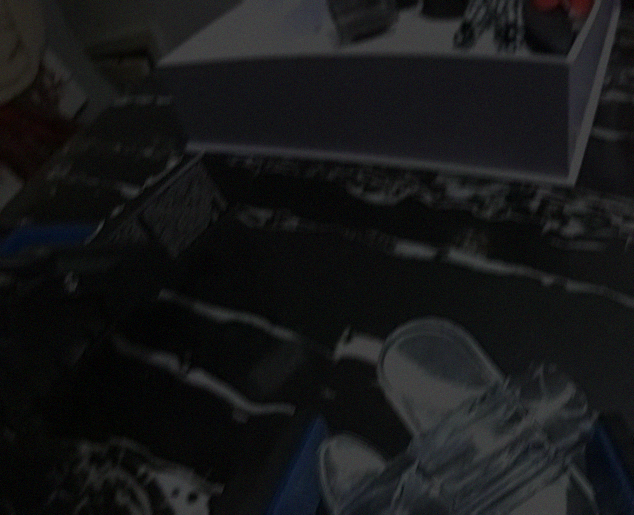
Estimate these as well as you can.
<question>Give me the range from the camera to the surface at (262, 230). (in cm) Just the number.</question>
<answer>24.7</answer>
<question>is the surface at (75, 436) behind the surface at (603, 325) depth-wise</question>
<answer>Yes.</answer>
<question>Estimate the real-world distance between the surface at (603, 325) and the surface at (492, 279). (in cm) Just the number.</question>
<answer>4.4</answer>
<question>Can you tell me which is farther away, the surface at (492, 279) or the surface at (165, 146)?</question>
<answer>surface at (165, 146)</answer>
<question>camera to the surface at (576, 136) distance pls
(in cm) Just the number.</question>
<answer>21.0</answer>
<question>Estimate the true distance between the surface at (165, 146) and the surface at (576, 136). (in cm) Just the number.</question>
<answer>24.8</answer>
